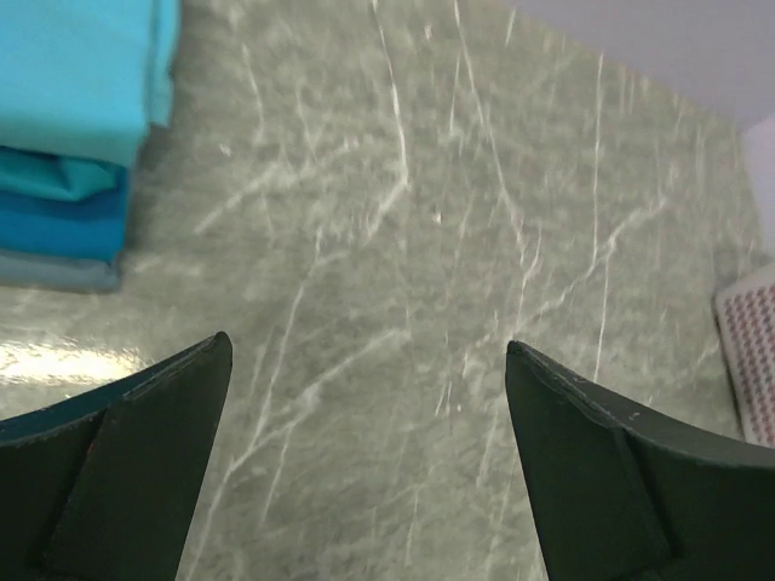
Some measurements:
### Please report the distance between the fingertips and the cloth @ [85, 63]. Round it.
roughly 18 centimetres

